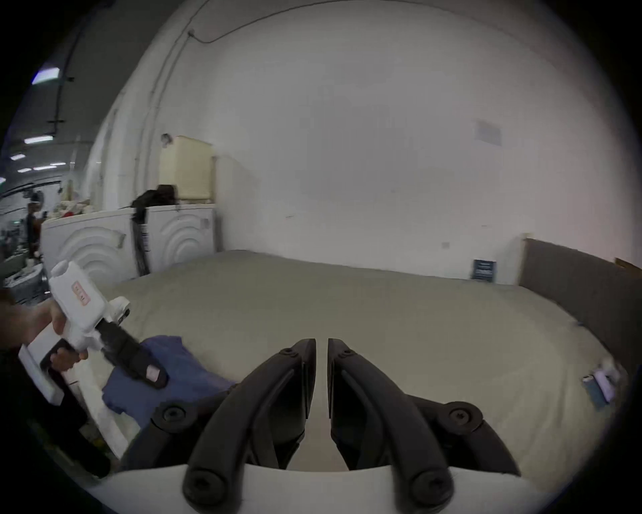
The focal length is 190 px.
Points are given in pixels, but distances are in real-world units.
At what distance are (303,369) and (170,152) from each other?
1.53 metres

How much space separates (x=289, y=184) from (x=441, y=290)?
106.1cm

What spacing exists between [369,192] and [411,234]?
0.34m

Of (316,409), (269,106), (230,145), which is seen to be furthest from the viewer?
(230,145)

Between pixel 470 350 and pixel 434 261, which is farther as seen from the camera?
pixel 434 261

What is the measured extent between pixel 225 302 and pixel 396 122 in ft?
4.17

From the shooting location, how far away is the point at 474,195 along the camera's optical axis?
0.86 meters

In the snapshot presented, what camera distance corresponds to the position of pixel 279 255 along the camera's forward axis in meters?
1.29

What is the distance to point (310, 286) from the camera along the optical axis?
74.4 centimetres

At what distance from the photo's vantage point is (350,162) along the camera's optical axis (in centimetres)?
103.3

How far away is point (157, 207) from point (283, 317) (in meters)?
0.97

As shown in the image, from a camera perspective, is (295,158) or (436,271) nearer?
(436,271)

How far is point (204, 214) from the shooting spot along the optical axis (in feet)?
3.82

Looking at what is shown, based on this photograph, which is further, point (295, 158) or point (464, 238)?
point (295, 158)

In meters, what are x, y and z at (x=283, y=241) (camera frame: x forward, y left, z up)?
(1.258, 0.256, 0.105)

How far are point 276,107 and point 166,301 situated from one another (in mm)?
1373

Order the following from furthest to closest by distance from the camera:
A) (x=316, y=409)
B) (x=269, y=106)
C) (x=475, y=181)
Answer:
(x=269, y=106)
(x=475, y=181)
(x=316, y=409)

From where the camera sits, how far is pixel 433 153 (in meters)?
0.88

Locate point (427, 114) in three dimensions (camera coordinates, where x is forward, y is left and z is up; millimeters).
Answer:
(828, -657, 878)

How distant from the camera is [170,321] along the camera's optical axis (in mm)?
394

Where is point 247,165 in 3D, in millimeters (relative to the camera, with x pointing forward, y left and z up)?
(1224, 538, 670)

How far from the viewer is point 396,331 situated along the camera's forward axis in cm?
44.8

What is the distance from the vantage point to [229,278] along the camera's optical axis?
76.5cm
